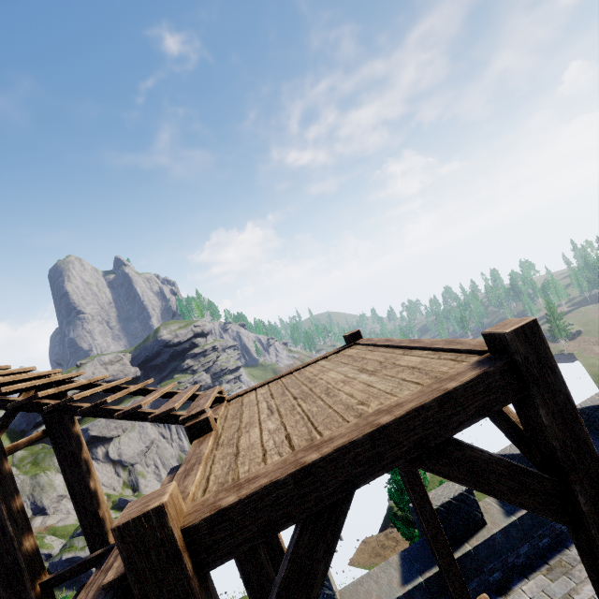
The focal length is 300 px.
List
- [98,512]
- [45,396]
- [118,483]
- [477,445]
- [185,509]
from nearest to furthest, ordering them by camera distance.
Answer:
[185,509] → [45,396] → [98,512] → [477,445] → [118,483]

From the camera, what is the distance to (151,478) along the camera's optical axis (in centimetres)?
6488

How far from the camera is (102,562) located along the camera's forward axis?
11.1 feet

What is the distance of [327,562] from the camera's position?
6.54 ft

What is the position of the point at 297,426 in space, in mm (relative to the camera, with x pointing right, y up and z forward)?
(-22, -1217, 2875)

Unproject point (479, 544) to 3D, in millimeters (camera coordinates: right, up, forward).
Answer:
(4150, -5637, 6898)

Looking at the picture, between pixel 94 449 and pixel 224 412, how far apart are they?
80.3 meters

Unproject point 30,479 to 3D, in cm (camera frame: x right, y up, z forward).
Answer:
(-4689, -3139, 5219)

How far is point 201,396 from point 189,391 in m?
0.35

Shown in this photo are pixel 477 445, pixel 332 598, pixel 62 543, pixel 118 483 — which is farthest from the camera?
pixel 118 483

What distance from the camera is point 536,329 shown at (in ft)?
7.76

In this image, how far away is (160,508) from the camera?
179 cm

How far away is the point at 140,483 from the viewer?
6309cm

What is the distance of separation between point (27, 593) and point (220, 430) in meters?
2.58

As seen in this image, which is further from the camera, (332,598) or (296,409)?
(332,598)

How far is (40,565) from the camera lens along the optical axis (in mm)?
3514

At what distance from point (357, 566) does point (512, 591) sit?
3343 centimetres

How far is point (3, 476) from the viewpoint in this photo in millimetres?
3488

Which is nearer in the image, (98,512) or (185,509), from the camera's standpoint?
(185,509)

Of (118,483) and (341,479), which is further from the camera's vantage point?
(118,483)

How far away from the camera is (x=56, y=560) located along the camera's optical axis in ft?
109

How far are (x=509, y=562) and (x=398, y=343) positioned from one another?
22.9 feet

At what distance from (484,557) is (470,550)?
1.27ft
